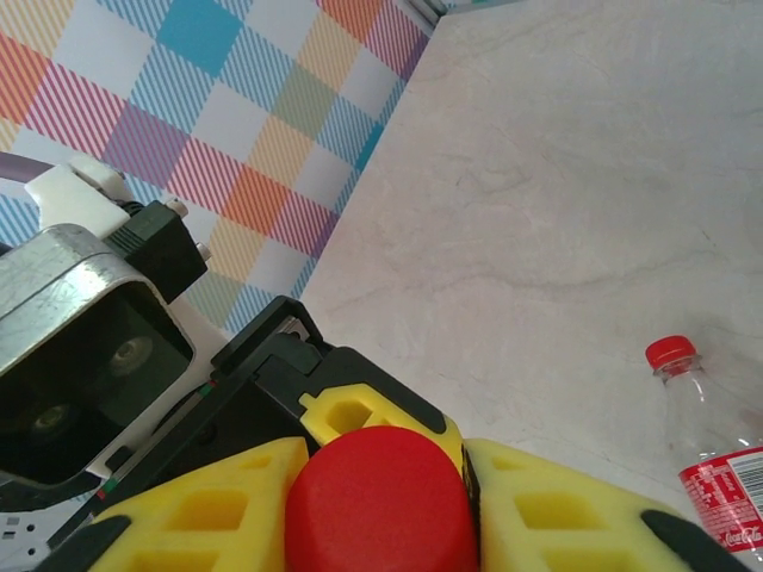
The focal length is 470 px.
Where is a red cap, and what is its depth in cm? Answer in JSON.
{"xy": [377, 503], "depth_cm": 7.1}
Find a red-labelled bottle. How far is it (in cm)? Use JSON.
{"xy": [713, 437], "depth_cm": 30.7}
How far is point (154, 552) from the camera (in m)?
0.057
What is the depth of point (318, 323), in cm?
71.9
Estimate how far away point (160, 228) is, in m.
0.095
